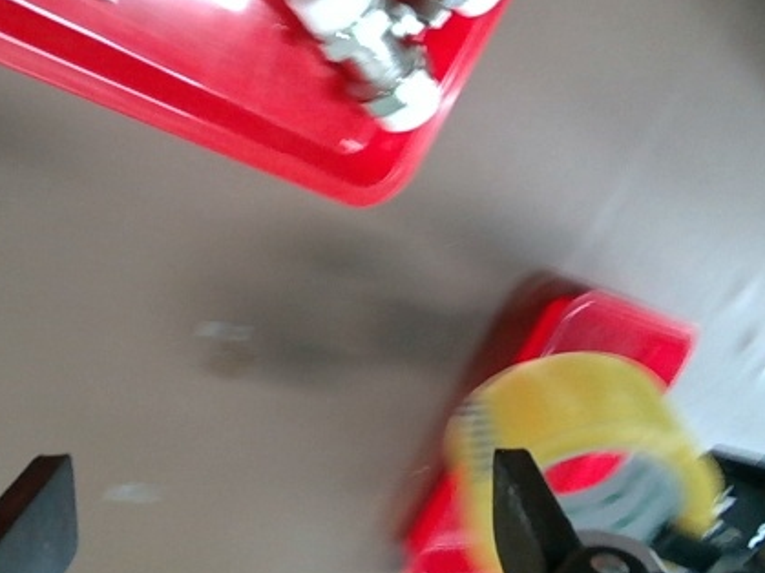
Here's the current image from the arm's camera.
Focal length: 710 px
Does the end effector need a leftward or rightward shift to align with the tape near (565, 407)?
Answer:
right
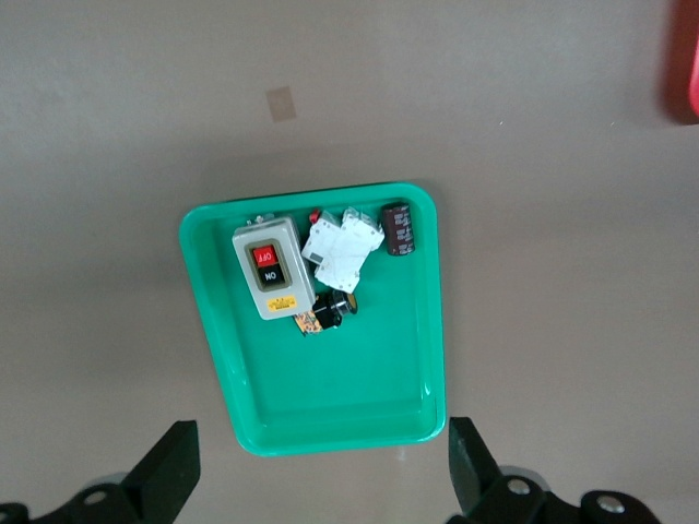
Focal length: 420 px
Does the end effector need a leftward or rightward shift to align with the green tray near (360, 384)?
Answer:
right
